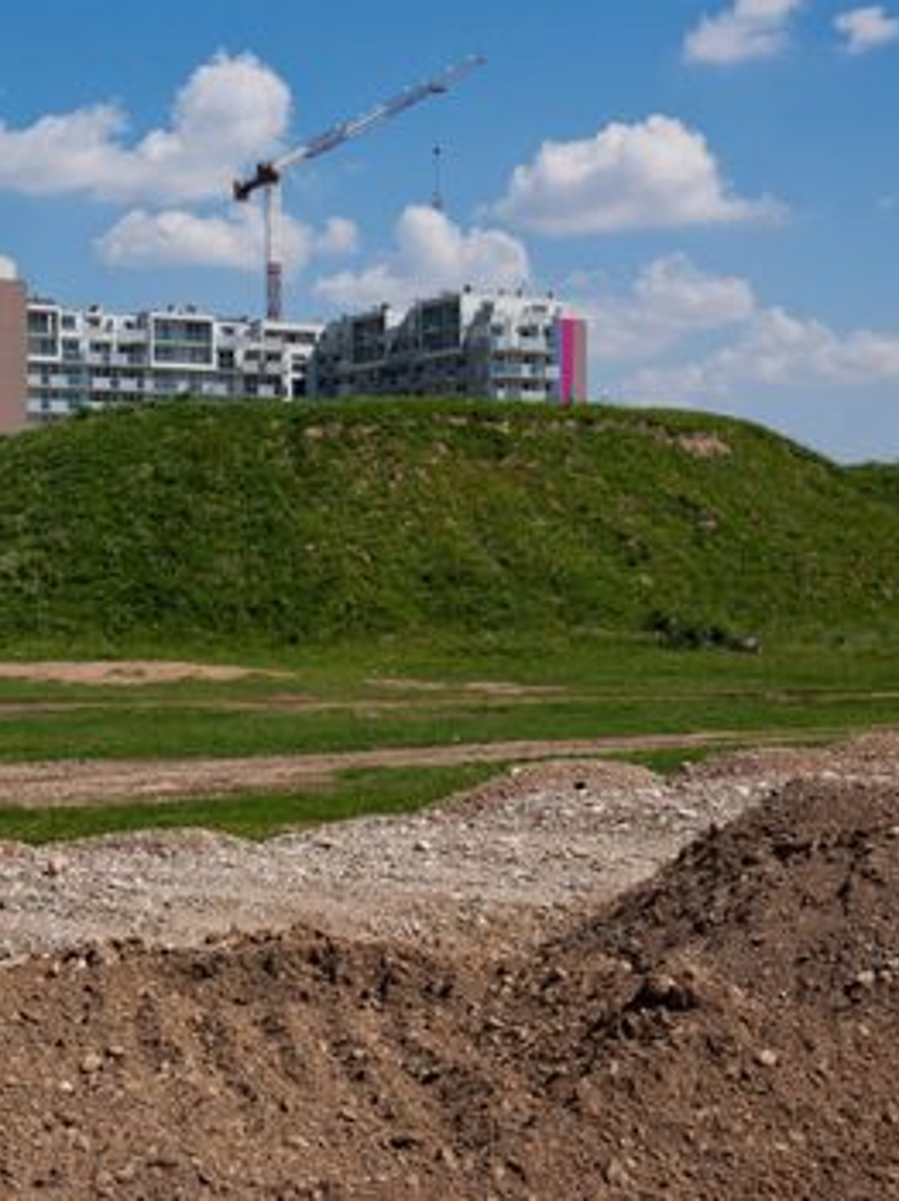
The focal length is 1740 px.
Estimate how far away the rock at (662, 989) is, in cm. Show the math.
Edges: (632, 1000), (699, 996)
Actual size: about 34.1 cm
Size in the image = sqrt((699 - 632)^2 + (1000 - 996)^2) = 67 px
Distance from the camera = focal length * actual size / size in the image = 1740 * 34.1 / 67 = 885.6 cm
